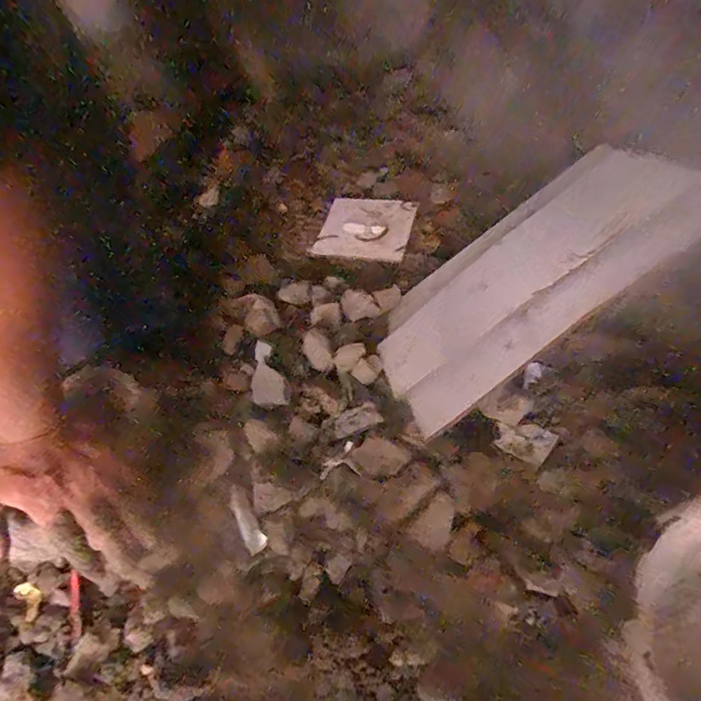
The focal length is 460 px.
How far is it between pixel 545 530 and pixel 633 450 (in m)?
0.15

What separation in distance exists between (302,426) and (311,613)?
20.4cm

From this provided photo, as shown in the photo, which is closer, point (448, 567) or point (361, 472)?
point (448, 567)

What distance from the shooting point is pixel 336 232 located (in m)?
0.87

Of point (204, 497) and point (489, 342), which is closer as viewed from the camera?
point (204, 497)

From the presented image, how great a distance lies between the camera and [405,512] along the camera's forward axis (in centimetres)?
48.5

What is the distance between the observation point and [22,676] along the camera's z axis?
16.10 inches

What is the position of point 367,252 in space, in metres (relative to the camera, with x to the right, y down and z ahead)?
(0.030, -0.176, 0.822)

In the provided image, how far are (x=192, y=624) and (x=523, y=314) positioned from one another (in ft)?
1.51

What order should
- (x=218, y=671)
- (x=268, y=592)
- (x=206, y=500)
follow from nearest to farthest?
1. (x=218, y=671)
2. (x=268, y=592)
3. (x=206, y=500)

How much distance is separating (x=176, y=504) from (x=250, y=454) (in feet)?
0.31

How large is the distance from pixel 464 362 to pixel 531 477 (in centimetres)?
15.0

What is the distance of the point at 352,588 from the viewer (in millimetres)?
450

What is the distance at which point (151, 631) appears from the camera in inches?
16.52

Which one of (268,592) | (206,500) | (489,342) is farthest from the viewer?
(489,342)

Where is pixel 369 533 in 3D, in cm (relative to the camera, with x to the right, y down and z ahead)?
(2.0, 19.1, 47.7)

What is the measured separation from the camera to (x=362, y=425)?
1.813 ft

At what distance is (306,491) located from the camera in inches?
20.12

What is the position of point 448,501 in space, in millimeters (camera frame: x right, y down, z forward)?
(102, 157, 477)

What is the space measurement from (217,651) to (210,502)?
0.450 feet

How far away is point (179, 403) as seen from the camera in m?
0.56

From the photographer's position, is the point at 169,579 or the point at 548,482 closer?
the point at 169,579

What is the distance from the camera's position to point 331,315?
72.3cm
